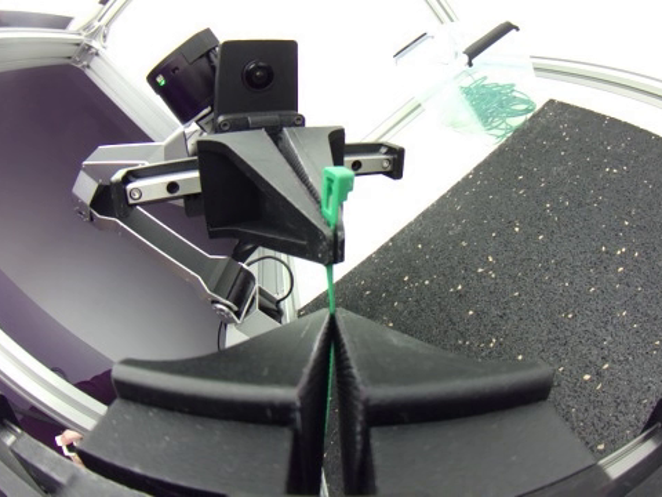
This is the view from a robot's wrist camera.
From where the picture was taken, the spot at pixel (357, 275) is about 49.0 centimetres away.
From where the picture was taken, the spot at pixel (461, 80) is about 37.1 centimetres away.
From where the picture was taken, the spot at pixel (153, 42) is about 55.0 centimetres away.
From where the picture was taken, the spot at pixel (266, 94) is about 15.4 centimetres away.
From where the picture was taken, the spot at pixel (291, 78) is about 15.4 centimetres away.
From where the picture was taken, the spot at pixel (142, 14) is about 50.0 centimetres away.
